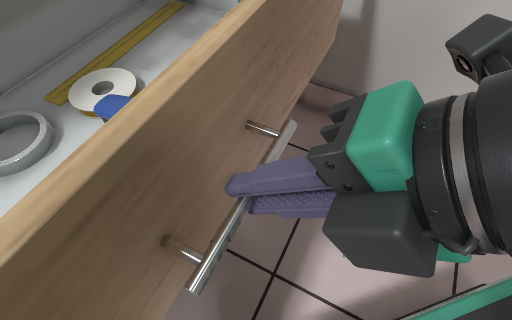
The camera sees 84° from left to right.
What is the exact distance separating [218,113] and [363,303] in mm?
488

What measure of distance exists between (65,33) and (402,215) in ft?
1.805

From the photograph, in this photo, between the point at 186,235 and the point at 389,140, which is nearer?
the point at 389,140

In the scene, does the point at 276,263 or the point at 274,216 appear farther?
the point at 274,216

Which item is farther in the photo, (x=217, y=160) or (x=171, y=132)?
(x=217, y=160)

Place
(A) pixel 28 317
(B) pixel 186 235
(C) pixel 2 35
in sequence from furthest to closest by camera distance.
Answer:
1. (C) pixel 2 35
2. (B) pixel 186 235
3. (A) pixel 28 317

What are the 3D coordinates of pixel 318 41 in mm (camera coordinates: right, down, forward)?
(91, -173, 412)

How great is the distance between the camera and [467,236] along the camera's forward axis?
0.097 metres

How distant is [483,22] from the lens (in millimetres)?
145

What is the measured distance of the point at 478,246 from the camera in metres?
0.102

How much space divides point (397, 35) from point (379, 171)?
0.591m

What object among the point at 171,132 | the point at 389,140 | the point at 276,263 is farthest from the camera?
the point at 276,263

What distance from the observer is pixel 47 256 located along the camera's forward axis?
0.118 meters

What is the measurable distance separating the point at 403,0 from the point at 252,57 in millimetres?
466

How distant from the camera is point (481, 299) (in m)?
0.306

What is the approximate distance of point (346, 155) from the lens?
0.113 meters

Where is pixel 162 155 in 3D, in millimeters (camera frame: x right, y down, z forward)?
(-55, -3, 166)

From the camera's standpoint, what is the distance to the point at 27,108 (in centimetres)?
39.2

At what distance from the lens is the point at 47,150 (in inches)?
13.58

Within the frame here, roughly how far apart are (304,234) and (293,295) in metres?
0.123

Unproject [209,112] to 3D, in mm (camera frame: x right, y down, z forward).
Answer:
(-32, -33, 198)

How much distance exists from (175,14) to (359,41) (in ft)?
1.288

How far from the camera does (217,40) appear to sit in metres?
0.182
